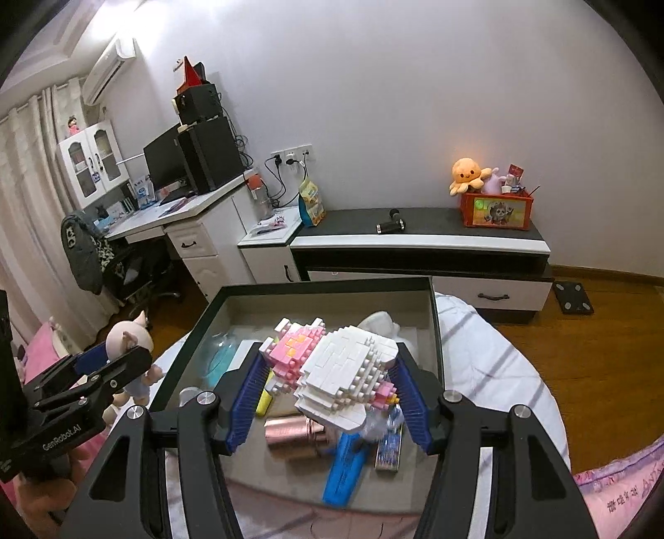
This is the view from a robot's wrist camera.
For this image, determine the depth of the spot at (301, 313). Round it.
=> 33 cm
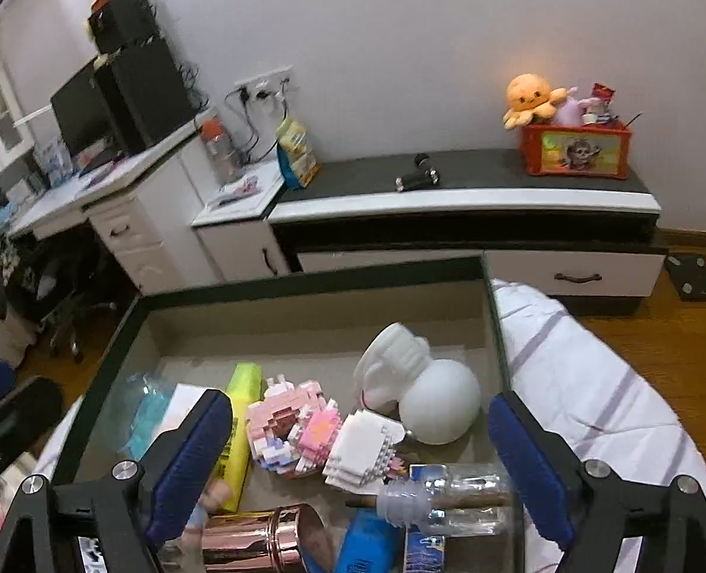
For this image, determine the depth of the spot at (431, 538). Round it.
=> 14 cm
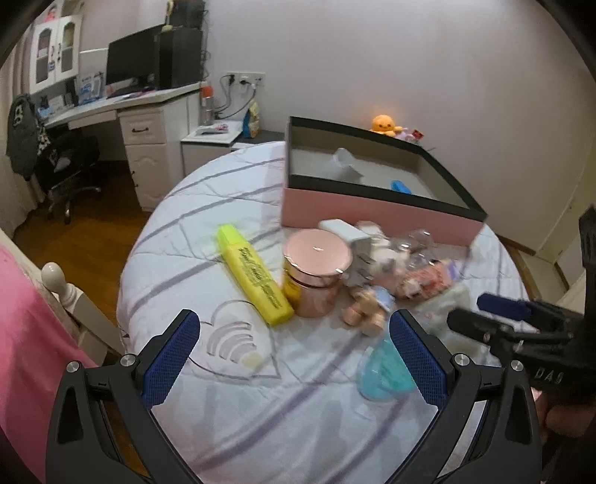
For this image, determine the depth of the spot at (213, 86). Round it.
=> 115 cm
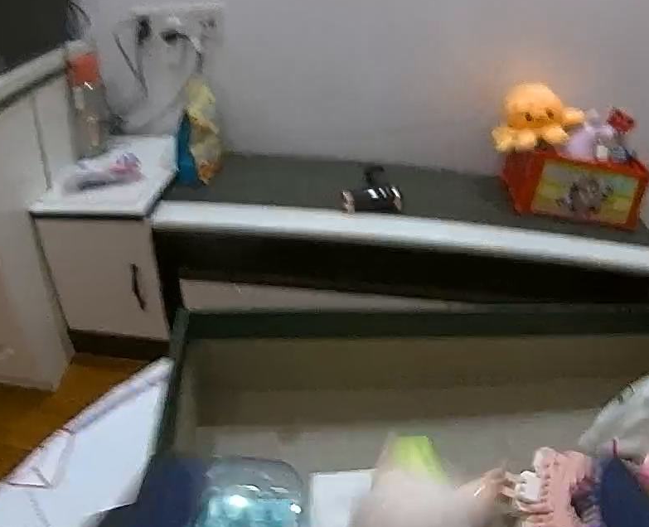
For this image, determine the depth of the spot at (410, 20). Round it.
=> 110 cm
